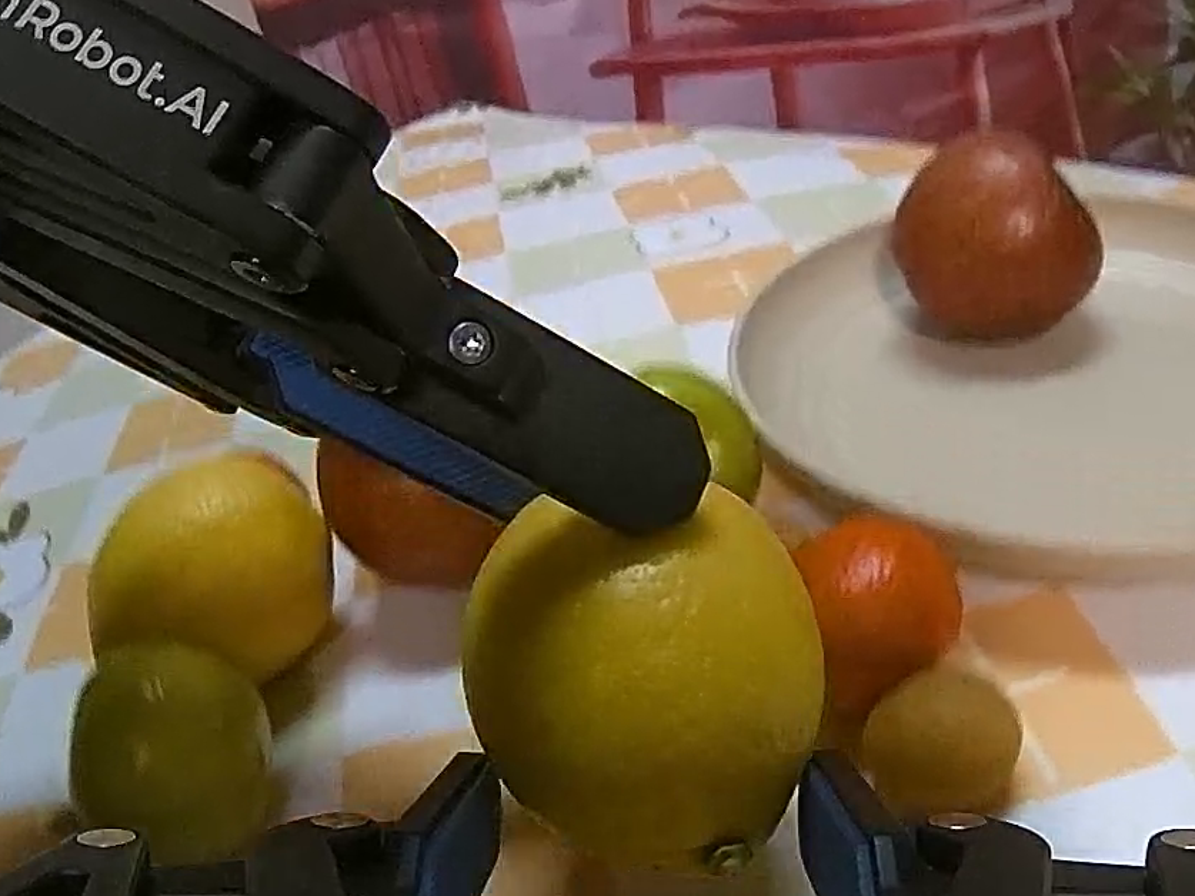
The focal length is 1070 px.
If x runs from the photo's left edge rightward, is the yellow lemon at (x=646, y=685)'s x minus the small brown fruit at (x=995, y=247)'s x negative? yes
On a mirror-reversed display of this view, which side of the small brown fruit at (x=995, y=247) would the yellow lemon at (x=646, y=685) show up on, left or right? right
